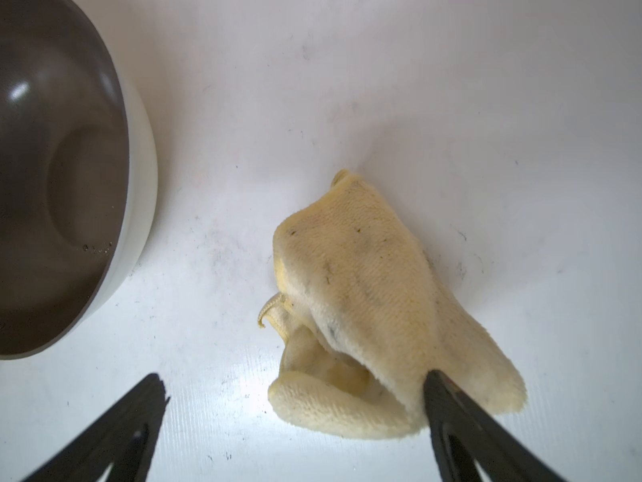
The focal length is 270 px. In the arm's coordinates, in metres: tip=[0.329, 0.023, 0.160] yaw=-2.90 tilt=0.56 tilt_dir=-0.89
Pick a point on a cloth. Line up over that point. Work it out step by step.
Cloth: at (367, 292)
Spot straight below the gripper: (331, 304)
Offset right in the picture ~ 0.028 m
Offset up in the picture ~ 0.028 m
Picture right, in the arm's axes = (cos(yaw), sin(yaw)) = (cos(-2.90), sin(-2.90)) = (-0.971, -0.239)
Picture up, in the arm's axes = (-sin(yaw), cos(yaw)) = (0.239, -0.971)
Move = offset right * picture right + offset up * picture up = 0.028 * (-0.971, -0.239) + 0.028 * (0.239, -0.971) = (-0.020, -0.034) m
New position = tip + move = (0.329, 0.023) + (-0.020, -0.034) = (0.309, -0.011) m
Length of the move = sqrt((-0.020)**2 + (-0.034)**2) = 0.039 m
Already lined up (within 0.02 m)? 0.039 >= 0.02, so no
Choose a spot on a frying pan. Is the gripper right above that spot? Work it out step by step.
Frying pan: at (43, 187)
Spot straight below the gripper: (331, 304)
Offset right in the picture ~ -0.335 m
Offset up in the picture ~ 0.111 m
Picture right, in the arm's axes = (cos(yaw), sin(yaw)) = (cos(-2.90), sin(-2.90)) = (-0.971, -0.239)
Picture up, in the arm's axes = (-sin(yaw), cos(yaw)) = (0.239, -0.971)
Move = offset right * picture right + offset up * picture up = -0.335 * (-0.971, -0.239) + 0.111 * (0.239, -0.971) = (0.352, -0.028) m
New position = tip + move = (0.329, 0.023) + (0.352, -0.028) = (0.681, -0.005) m
Length of the move = sqrt(0.352**2 + (-0.028)**2) = 0.353 m
Lined up (within 0.02 m)? 0.353 >= 0.02, so no
